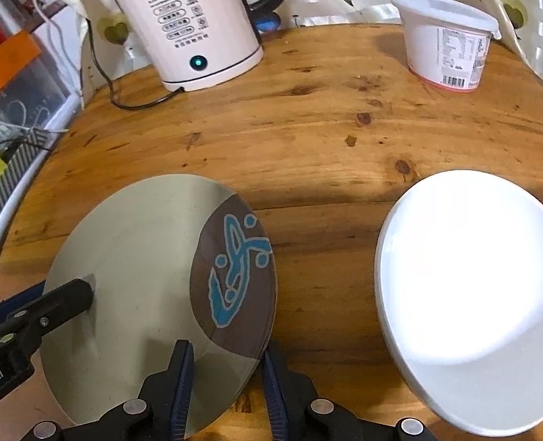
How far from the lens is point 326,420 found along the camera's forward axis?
0.065 m

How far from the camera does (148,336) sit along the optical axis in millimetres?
127

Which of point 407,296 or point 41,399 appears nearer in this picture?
point 407,296

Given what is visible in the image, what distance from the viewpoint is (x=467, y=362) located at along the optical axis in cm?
9.2

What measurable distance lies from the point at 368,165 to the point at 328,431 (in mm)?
186

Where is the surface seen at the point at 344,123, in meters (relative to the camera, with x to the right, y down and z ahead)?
(0.064, -0.084, 0.245)

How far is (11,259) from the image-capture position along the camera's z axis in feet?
0.814

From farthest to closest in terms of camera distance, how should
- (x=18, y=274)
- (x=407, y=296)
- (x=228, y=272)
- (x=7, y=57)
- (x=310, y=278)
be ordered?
(x=7, y=57) → (x=18, y=274) → (x=310, y=278) → (x=228, y=272) → (x=407, y=296)

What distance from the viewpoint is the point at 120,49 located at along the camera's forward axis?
1.567 feet

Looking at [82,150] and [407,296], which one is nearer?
[407,296]

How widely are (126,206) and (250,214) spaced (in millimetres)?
79

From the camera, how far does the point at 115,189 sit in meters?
0.260

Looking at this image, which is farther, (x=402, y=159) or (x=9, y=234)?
(x=9, y=234)

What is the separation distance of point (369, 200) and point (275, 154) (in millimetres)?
84

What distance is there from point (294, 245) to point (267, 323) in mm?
80

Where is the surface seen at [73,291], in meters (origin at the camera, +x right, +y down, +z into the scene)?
(-0.106, 0.036, 0.133)

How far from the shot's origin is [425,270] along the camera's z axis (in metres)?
0.104

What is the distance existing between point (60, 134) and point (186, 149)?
377 millimetres

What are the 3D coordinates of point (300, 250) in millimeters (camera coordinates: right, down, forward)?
(17, 18, 182)

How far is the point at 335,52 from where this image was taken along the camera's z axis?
33.9 centimetres

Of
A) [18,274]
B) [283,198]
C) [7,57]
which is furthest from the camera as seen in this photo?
[7,57]

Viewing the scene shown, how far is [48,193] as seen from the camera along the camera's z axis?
11.73 inches

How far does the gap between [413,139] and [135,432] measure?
255mm
